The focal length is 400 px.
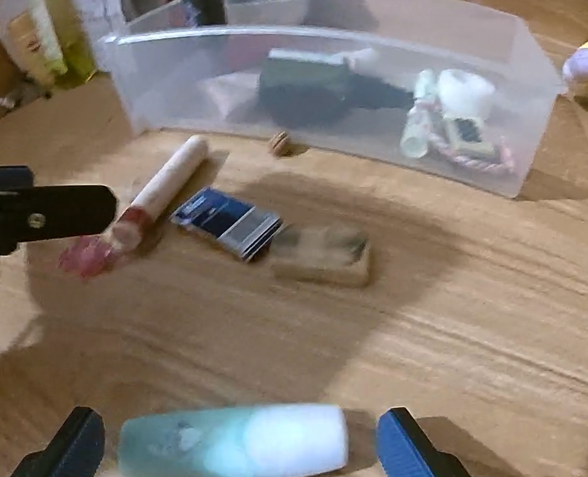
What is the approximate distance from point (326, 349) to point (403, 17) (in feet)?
0.91

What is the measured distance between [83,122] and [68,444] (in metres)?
0.30

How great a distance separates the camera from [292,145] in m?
0.24

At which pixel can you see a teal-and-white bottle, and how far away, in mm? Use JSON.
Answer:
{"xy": [233, 444], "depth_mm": 103}

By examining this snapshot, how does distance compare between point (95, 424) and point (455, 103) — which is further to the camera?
point (455, 103)

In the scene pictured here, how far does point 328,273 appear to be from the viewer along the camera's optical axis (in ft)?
0.52

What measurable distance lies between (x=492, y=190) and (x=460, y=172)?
2.1 cm

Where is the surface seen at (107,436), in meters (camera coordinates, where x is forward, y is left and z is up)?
(0.117, 0.066, -0.069)

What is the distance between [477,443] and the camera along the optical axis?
11.3 cm

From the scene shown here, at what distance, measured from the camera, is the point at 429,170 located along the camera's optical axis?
0.699 feet

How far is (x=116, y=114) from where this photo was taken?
29.8cm

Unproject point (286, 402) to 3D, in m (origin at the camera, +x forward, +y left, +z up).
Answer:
(0.127, 0.002, -0.055)

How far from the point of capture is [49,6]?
0.30m

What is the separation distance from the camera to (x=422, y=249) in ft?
0.58

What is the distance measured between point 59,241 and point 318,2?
0.909ft

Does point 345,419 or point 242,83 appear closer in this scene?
point 345,419

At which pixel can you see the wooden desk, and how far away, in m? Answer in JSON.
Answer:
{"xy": [472, 334], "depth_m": 0.143}

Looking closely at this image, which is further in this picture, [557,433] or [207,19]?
[207,19]

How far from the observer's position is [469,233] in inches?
7.18
